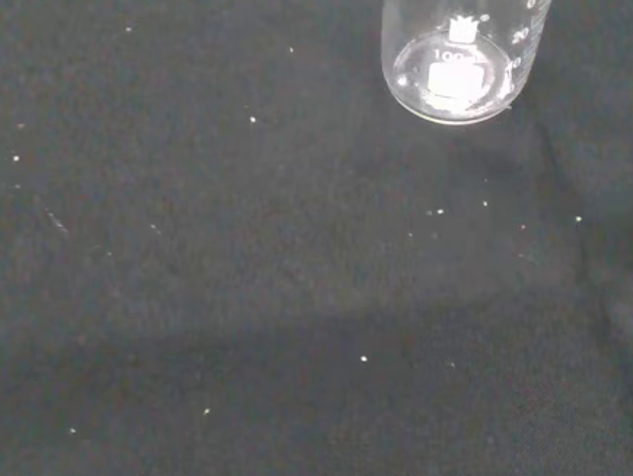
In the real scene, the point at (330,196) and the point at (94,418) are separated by 10 centimetres, point to point.
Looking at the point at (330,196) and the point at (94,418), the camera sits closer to the point at (94,418).
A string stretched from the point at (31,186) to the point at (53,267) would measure 3 centimetres.
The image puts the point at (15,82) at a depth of 30 centimetres.
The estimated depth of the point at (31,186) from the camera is 28 centimetres.
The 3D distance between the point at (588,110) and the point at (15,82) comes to 19 centimetres.
